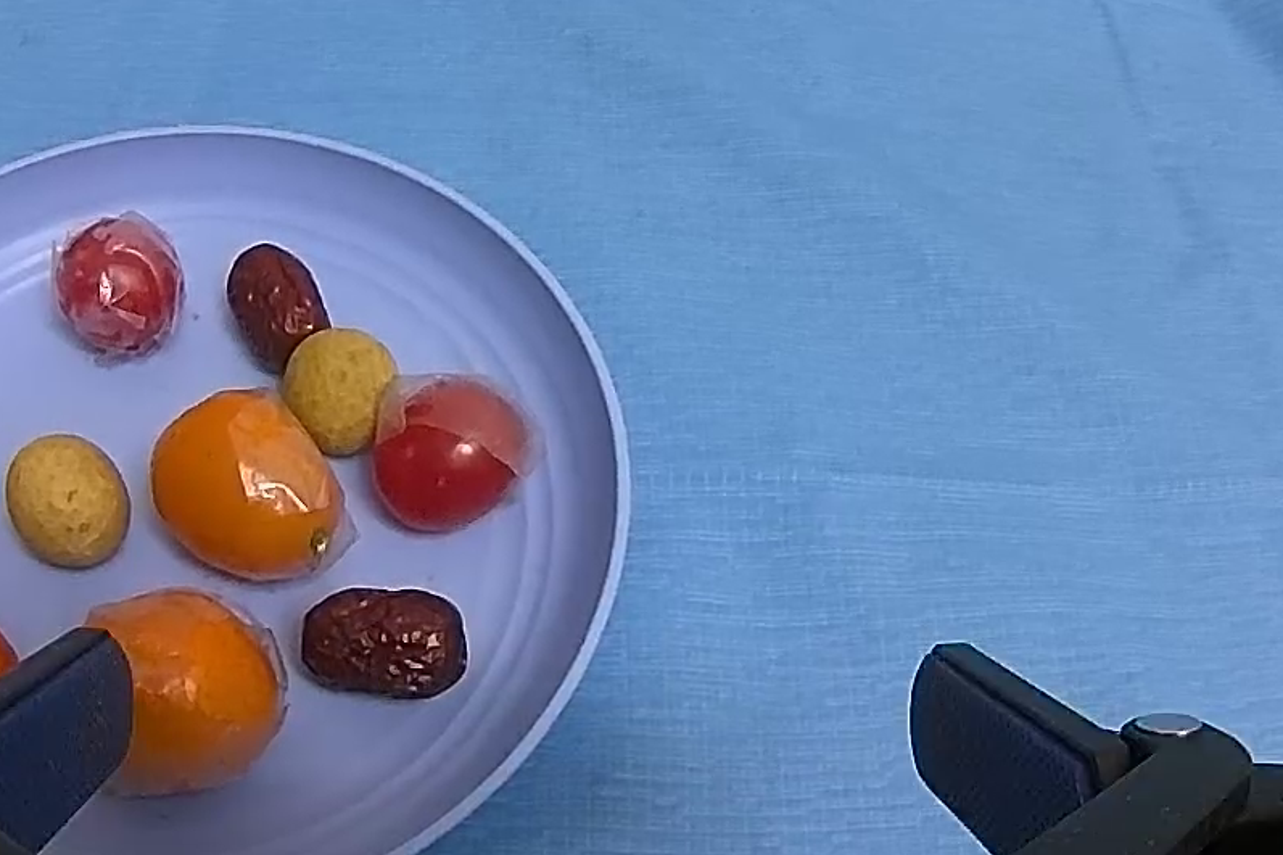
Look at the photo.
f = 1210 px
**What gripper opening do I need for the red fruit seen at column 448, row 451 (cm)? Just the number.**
3.3

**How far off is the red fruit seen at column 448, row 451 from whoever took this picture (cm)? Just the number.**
24.1

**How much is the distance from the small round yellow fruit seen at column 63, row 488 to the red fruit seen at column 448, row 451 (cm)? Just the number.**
7.9

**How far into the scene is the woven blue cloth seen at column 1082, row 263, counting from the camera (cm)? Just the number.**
31.9

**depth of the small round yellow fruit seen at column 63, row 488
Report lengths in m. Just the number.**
0.230

